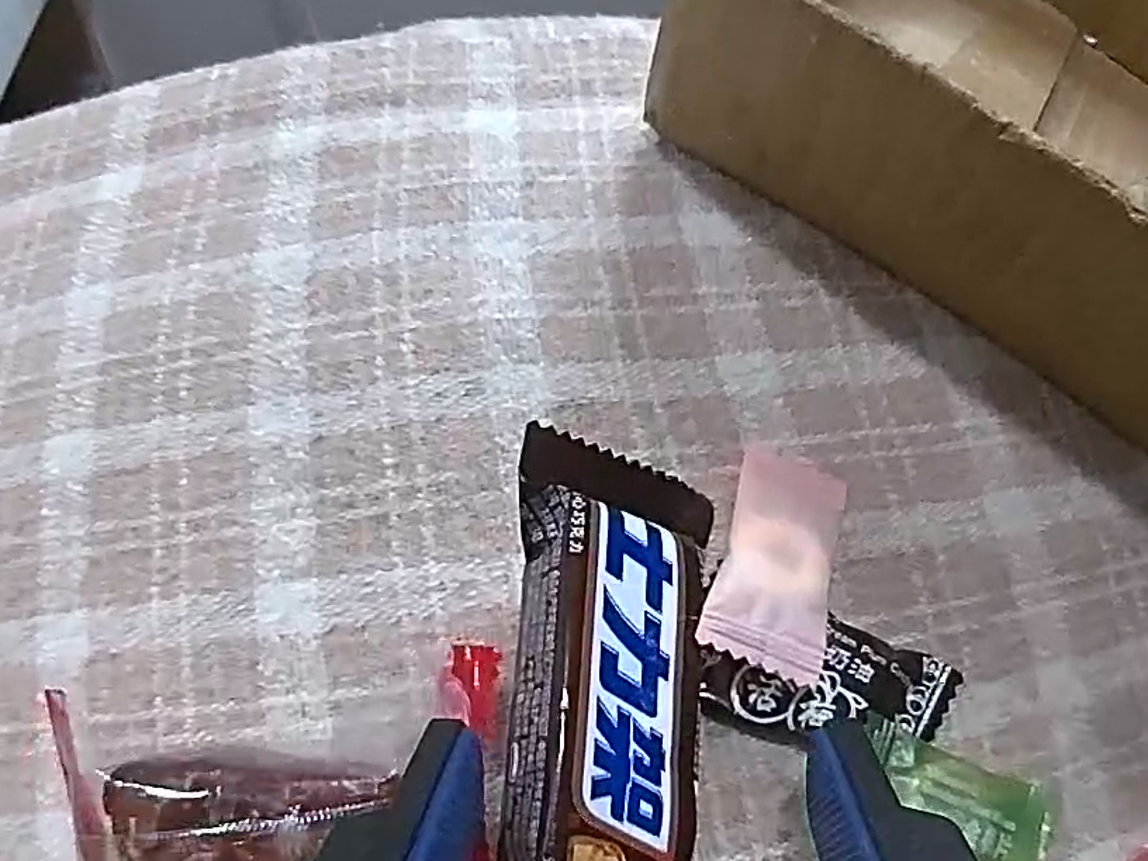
**Question:** Rotating the picture 90 degrees counterclockwise, which would sit farther right, the brown snack bar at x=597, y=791 or the pink sachet at x=770, y=594?
**Answer:** the brown snack bar

**Question:** If the picture were mirrored top-to-bottom, would the brown snack bar then sit nearer the top edge than the pink sachet at x=770, y=594?
**Answer:** yes

**Question:** Setting something down next to the pink sachet at x=770, y=594 but not between the pink sachet at x=770, y=594 and the brown snack bar, which side of the pink sachet at x=770, y=594 should it go, right or left?
**Answer:** right

**Question:** If this picture were rotated 180 degrees, would the brown snack bar end up to the right or left of the pink sachet at x=770, y=594?
**Answer:** right

